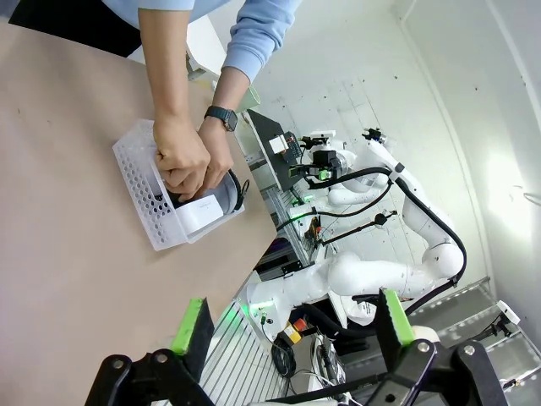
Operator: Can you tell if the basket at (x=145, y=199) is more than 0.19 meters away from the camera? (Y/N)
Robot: Y
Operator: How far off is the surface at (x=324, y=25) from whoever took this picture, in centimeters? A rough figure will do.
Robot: 301 centimeters, roughly.
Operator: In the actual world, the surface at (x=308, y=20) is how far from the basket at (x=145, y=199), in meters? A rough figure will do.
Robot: About 3.21 meters apart.
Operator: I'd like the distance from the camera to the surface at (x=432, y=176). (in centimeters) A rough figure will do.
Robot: Approximately 313 centimeters.
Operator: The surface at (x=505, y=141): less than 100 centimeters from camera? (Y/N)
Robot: N
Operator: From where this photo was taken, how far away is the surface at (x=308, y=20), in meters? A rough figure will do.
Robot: Estimated at 2.89 meters.
